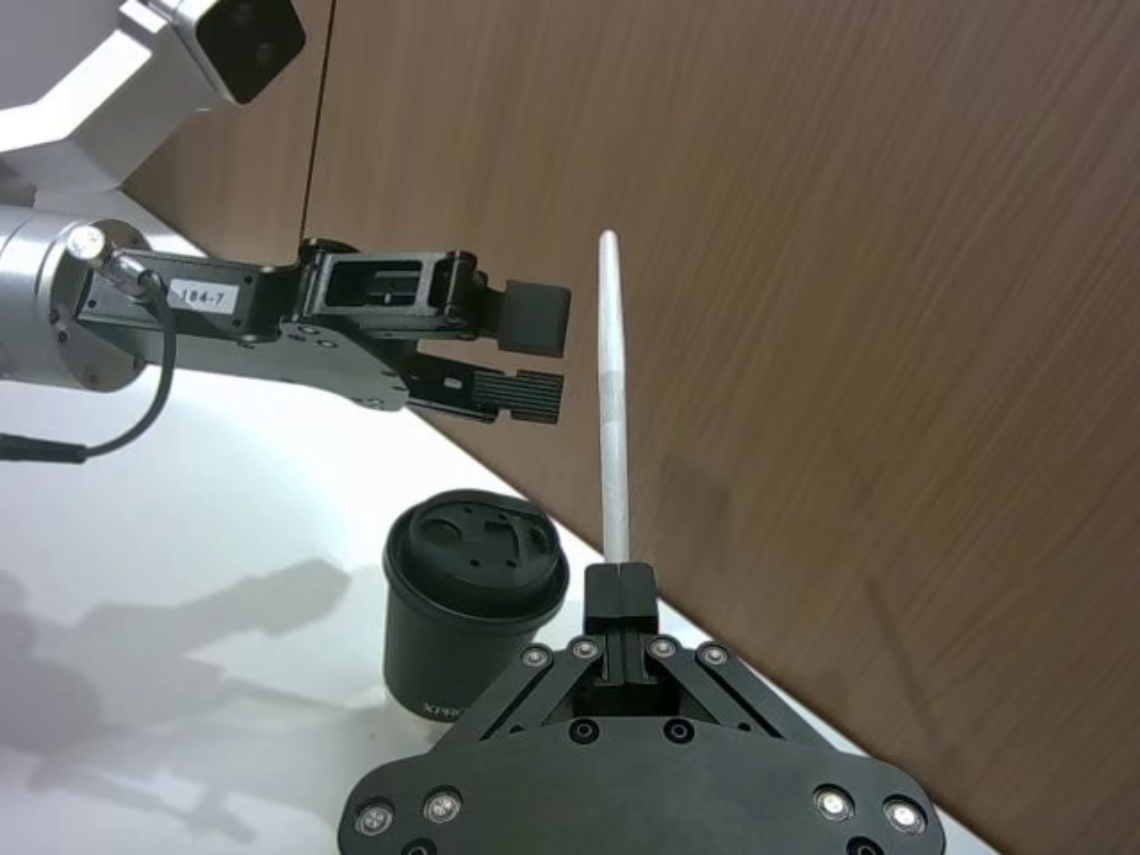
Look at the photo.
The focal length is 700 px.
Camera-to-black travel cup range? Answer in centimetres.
30.7
